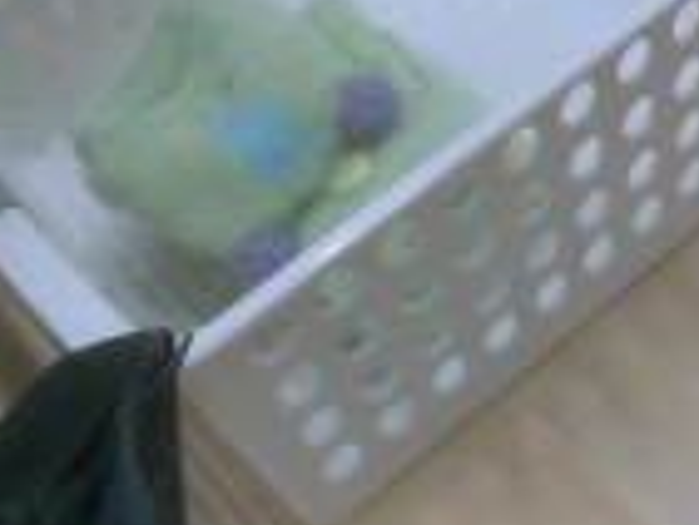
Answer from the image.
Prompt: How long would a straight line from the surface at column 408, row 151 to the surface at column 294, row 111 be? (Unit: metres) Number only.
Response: 0.029

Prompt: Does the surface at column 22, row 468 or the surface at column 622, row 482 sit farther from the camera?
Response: surface at column 622, row 482

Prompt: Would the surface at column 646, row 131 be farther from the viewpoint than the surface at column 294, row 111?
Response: nope

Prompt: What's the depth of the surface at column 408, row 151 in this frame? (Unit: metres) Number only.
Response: 0.262

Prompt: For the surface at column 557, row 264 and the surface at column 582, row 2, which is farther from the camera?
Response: surface at column 582, row 2

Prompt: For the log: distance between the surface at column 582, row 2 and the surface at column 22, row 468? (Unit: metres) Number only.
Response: 0.294

